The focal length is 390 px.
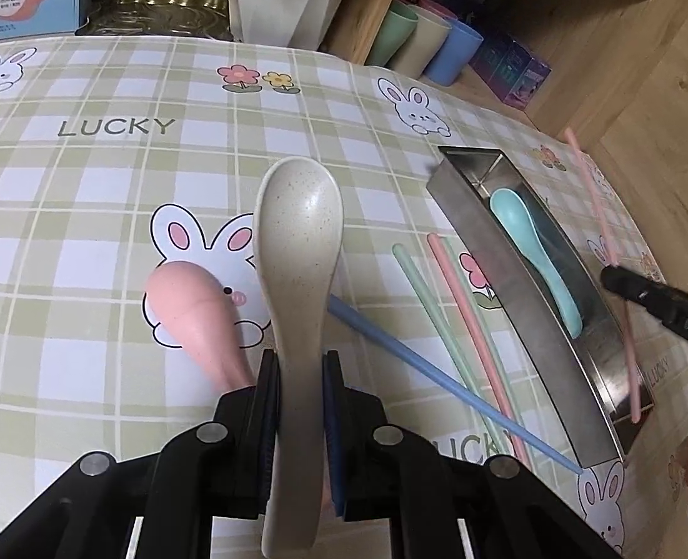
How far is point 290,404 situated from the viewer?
11.3 cm

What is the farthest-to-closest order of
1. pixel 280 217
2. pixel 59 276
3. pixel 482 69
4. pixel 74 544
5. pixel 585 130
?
1. pixel 482 69
2. pixel 585 130
3. pixel 59 276
4. pixel 280 217
5. pixel 74 544

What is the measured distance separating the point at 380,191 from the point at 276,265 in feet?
0.605

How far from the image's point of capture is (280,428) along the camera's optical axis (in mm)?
108

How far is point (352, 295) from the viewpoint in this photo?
0.234 meters

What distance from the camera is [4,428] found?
11.6 cm

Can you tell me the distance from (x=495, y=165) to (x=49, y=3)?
565 millimetres

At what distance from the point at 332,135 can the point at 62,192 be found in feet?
0.728

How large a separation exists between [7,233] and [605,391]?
46.9 cm

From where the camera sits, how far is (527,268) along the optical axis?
0.822 feet

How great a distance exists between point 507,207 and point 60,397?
35.8cm

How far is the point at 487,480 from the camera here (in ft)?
0.221

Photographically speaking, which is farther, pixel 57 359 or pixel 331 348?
pixel 331 348

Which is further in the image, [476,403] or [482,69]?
[482,69]

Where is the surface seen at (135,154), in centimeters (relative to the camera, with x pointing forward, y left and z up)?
(22.9, 14.3, 8.7)

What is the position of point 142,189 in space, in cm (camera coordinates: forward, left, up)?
(21.6, 12.7, 5.7)

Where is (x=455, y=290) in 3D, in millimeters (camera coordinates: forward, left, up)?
(267, -79, -8)

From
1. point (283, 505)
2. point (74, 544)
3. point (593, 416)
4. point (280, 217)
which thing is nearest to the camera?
point (74, 544)

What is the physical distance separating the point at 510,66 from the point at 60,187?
2.383 ft

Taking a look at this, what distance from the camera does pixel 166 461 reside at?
0.067m

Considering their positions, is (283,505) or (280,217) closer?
(283,505)

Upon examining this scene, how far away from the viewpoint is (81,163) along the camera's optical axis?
8.16 inches

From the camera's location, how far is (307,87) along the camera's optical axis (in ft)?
1.150
